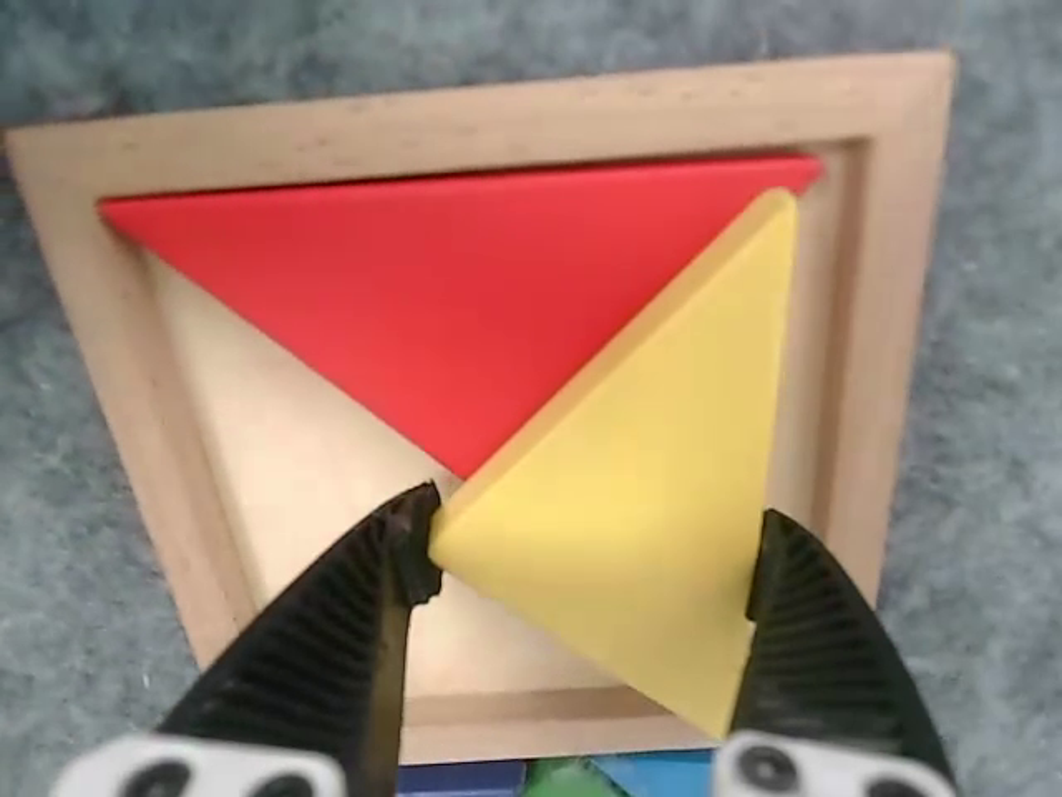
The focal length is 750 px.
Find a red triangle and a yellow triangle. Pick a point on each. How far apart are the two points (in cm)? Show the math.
Red triangle: at (448, 274), depth ≈ 10.7 cm
Yellow triangle: at (647, 480), depth ≈ 10.5 cm
Gap across the image ≈ 4.0 cm
Depth gap = 10.7 - 10.5 = 0.2 cm
Total distance = sqrt(gap across the image^2 + depth gap^2) = sqrt(4.0^2 + 0.2^2) = 4.0 cm
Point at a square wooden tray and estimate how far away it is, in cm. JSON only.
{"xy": [500, 113], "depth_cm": 9.8}
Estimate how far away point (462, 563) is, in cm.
10.9
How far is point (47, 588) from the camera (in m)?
0.142
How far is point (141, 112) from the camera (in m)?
0.107
